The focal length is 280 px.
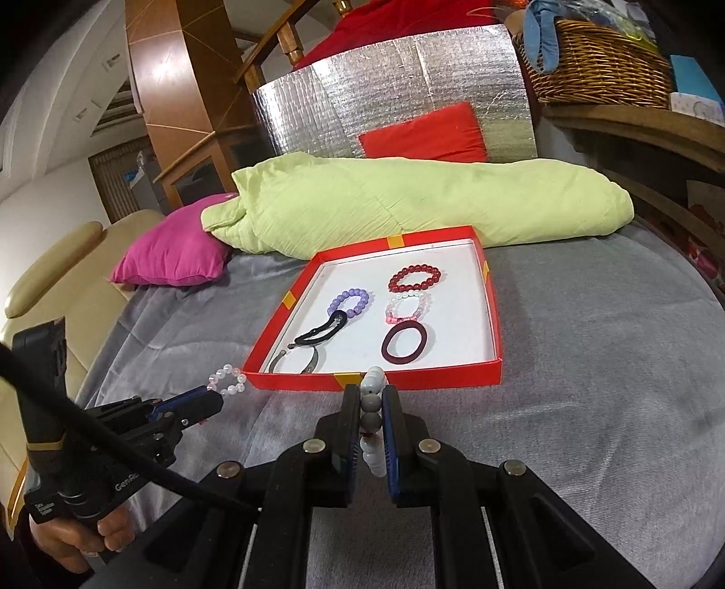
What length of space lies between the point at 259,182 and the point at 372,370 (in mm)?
567

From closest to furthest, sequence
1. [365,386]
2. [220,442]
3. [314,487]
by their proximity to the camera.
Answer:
1. [314,487]
2. [365,386]
3. [220,442]

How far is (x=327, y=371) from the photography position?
0.284 m

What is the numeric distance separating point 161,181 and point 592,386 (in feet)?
4.805

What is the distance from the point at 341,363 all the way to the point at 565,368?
0.219 metres

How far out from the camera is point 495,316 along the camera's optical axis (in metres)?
0.228

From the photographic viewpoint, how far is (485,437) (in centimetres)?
18.1

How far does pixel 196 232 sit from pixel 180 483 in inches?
27.91

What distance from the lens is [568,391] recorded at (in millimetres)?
181

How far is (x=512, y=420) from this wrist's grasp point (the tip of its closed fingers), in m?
0.129

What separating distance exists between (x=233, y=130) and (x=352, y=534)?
1.191 metres

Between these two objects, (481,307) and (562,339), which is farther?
(481,307)

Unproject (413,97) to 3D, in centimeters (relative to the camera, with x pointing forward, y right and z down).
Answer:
(72.3, 16.0, -76.4)

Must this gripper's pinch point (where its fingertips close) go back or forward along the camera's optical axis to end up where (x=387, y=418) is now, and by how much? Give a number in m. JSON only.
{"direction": "back", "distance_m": 0.032}

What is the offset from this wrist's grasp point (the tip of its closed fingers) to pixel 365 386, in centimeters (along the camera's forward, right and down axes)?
(0.0, -0.2, -0.5)

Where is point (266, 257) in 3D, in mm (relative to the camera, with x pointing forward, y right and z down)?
(586, -226, -139)

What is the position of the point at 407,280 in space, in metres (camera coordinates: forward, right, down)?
(0.366, 0.054, -0.052)

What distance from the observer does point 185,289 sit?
641mm

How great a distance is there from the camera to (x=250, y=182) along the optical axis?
527mm

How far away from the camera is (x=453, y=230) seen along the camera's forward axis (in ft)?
1.297

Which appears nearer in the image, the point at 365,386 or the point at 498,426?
the point at 365,386

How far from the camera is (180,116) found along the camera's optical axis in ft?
2.253

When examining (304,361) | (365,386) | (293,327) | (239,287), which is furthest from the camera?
(239,287)

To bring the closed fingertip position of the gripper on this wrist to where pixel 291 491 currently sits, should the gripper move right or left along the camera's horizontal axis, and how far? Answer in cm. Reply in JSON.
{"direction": "left", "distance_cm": 2.0}

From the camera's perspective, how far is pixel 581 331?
0.220 m

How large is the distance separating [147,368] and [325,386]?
441 mm

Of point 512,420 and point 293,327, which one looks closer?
point 512,420
